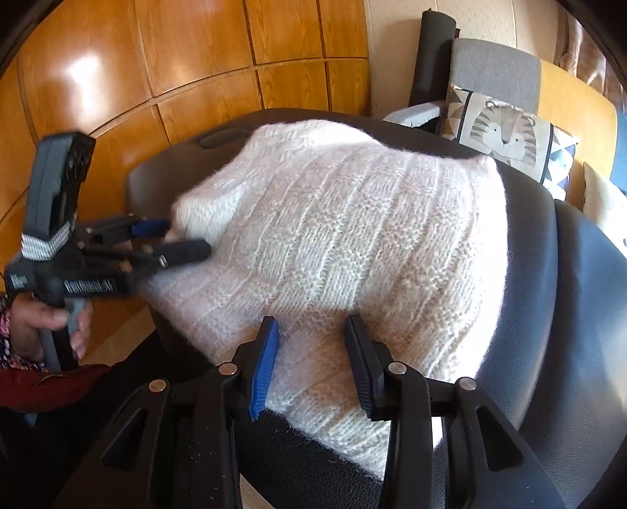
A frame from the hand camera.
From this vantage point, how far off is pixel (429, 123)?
73.6 centimetres

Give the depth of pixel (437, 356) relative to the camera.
8.2 centimetres

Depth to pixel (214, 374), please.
7.1 centimetres

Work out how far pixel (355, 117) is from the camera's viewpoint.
50.5 centimetres

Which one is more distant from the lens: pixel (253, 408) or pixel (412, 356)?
pixel (412, 356)

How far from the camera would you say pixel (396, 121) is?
53.2 centimetres

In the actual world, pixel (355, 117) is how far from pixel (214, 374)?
59.8 centimetres

